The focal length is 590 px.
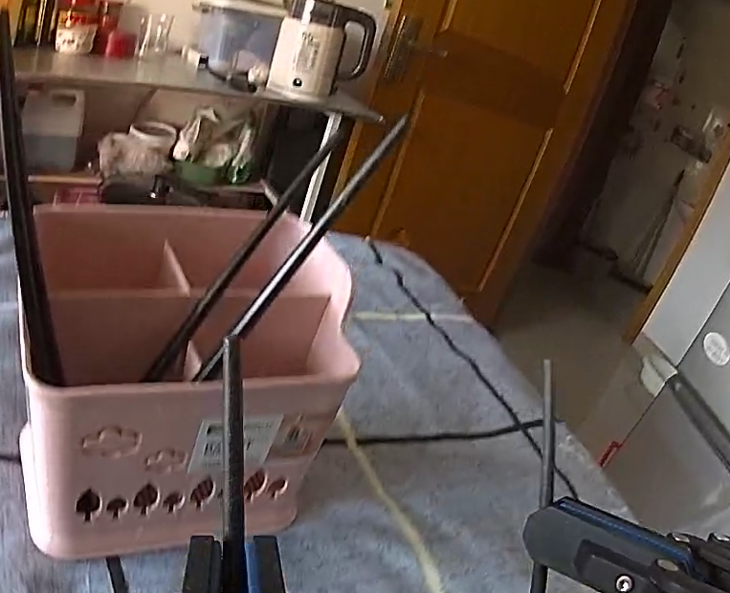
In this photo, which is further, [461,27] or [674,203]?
[674,203]

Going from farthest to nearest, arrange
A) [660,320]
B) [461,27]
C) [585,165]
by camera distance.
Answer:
[585,165]
[660,320]
[461,27]

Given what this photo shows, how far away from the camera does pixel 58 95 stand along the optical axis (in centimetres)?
126.7

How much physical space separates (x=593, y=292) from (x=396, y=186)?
2.11 m

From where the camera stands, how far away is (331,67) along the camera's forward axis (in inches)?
49.12

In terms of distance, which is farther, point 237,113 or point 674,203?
point 674,203

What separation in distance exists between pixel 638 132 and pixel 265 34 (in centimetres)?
272.7

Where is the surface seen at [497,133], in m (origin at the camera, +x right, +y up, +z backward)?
(0.403, 0.487, -1.678)

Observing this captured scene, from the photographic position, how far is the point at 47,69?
1.03 m

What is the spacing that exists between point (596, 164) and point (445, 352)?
3.02 meters

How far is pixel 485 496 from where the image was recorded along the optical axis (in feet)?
1.25

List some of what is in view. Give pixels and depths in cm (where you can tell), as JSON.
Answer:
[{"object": "pink basket", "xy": [187, 421], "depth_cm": 22.7}, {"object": "single black chopstick", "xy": [232, 438]}, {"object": "kettle", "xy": [324, 46], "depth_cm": 120.7}]

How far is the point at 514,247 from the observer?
1.98 m

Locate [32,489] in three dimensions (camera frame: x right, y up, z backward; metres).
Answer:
(-0.168, -0.095, -0.252)

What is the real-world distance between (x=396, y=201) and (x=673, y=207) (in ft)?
9.67

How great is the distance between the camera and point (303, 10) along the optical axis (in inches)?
46.54

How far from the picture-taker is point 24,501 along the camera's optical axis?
9.99 inches

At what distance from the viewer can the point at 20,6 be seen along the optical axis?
45.18 inches
